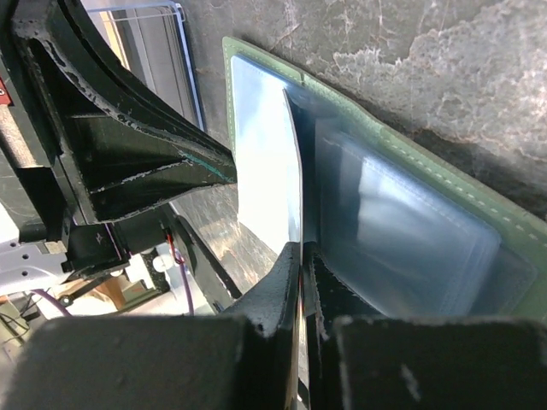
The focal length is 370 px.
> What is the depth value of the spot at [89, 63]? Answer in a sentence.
From the viewpoint of this photo, the spot at [89, 63] is 145 mm away.
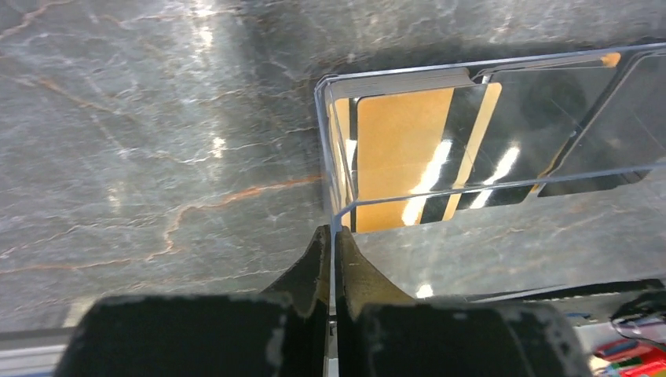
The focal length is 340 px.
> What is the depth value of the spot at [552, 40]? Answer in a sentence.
From the viewpoint of this photo, the spot at [552, 40] is 131 mm away.
